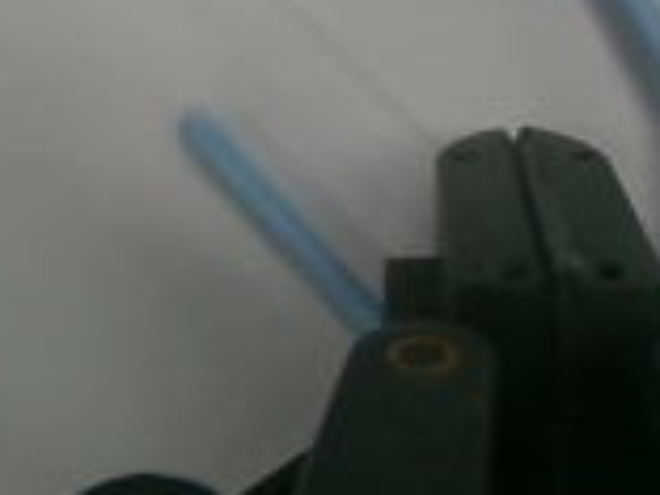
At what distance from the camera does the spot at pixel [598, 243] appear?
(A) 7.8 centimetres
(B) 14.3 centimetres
A

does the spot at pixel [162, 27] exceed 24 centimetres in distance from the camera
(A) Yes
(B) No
B

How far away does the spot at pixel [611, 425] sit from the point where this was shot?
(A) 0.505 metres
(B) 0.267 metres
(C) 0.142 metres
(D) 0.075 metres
D

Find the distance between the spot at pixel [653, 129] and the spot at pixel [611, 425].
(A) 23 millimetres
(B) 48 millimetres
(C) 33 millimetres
B

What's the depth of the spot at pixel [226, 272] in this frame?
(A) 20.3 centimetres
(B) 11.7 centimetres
B

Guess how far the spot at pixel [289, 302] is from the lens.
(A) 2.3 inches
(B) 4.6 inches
B

